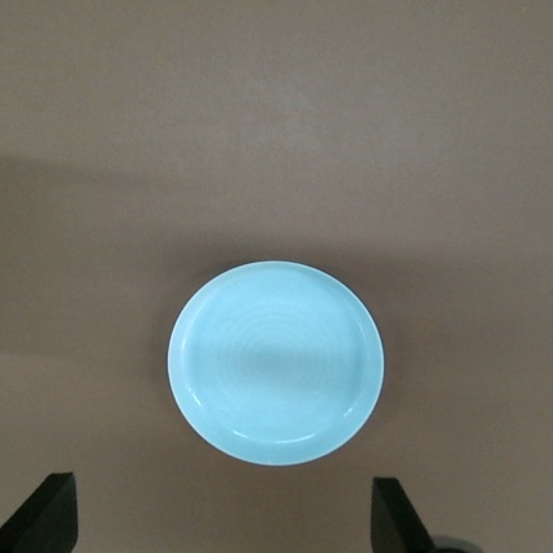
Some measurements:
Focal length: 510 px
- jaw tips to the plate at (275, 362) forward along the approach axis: 27.8 cm
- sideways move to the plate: right by 2.5 cm
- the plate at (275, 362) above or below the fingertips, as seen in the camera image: above
